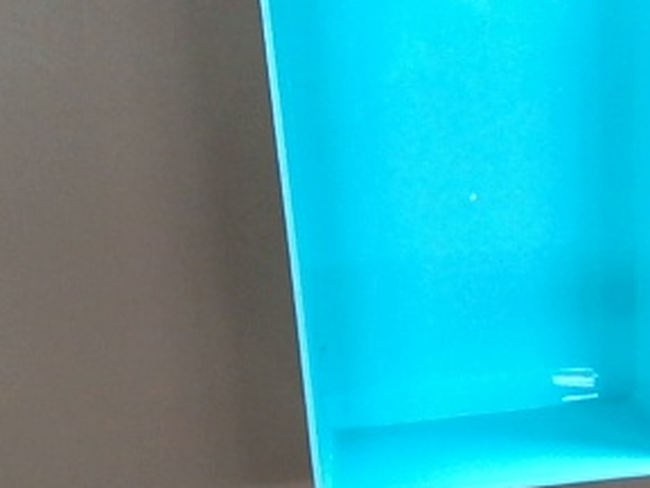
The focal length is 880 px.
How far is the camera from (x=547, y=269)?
1.933ft

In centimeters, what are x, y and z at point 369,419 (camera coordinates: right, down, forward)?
(3.0, 12.2, 60.1)

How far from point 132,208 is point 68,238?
1.82 inches

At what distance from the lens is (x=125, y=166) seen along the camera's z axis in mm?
564

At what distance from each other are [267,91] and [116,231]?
0.133m

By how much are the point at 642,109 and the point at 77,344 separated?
1.297 ft

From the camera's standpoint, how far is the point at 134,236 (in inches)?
22.49

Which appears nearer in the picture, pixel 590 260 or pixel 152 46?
pixel 152 46

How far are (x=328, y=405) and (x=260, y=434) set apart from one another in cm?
5.1

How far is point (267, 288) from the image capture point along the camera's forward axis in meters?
0.581

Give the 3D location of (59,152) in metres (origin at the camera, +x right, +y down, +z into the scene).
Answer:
(-0.169, -0.058, 0.560)

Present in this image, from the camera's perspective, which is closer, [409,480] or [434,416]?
[409,480]

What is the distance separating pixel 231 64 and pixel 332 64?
6.3 cm

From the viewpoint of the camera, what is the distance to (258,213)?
0.573 meters

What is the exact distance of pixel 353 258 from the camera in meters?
0.582

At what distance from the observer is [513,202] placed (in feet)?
1.907

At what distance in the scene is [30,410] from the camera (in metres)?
0.586

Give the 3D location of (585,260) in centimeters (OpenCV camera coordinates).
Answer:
(17.3, 1.2, 58.9)

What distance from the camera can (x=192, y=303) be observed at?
0.580m

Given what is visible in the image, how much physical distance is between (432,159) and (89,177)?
8.69 inches

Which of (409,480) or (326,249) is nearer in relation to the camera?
(409,480)
